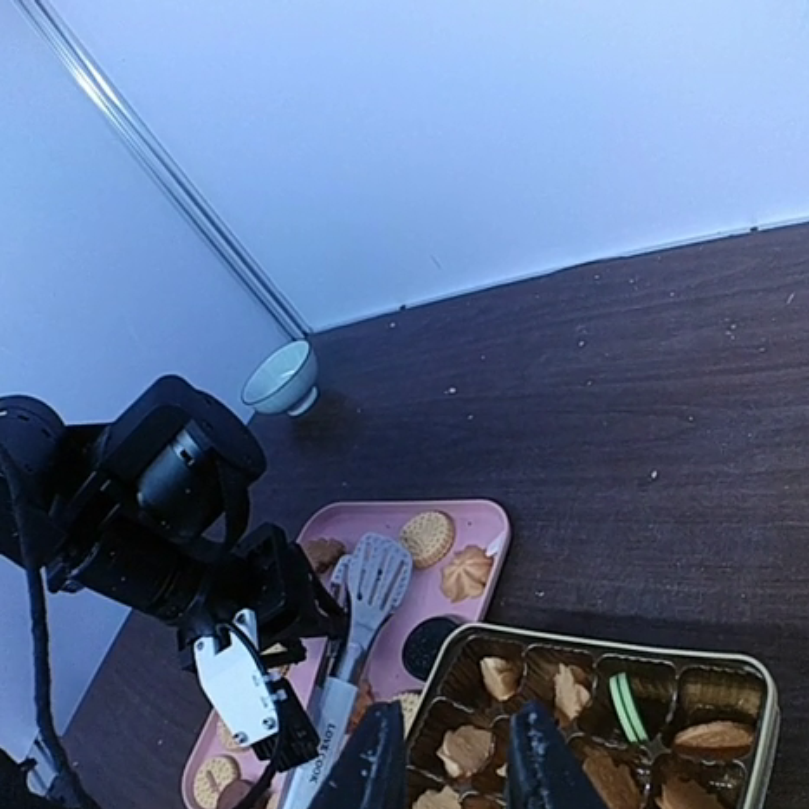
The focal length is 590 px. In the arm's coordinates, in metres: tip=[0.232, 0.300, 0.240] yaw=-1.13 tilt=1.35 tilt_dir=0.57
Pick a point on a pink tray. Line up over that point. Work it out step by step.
Pink tray: pixel (480, 518)
Spot straight below the gripper: below the picture
Error right in the picture ≈ -0.102 m
Error up in the picture ≈ 0.258 m
Picture right, in the arm's axes = (cos(yaw), sin(yaw)) = (cos(-1.13), sin(-1.13)) = (0.427, -0.904)
Picture up, in the arm's axes = (-sin(yaw), cos(yaw)) = (0.904, 0.427)
Move = error right * picture right + error up * picture up = -0.102 * (0.427, -0.904) + 0.258 * (0.904, 0.427) = (0.190, 0.202) m
New position = tip + move = (0.232, 0.300) + (0.190, 0.202) = (0.422, 0.502) m
Length of the move = sqrt(0.190^2 + 0.202^2) = 0.277 m
Lined up already (within 0.02 m)? 0.277 >= 0.02, so no
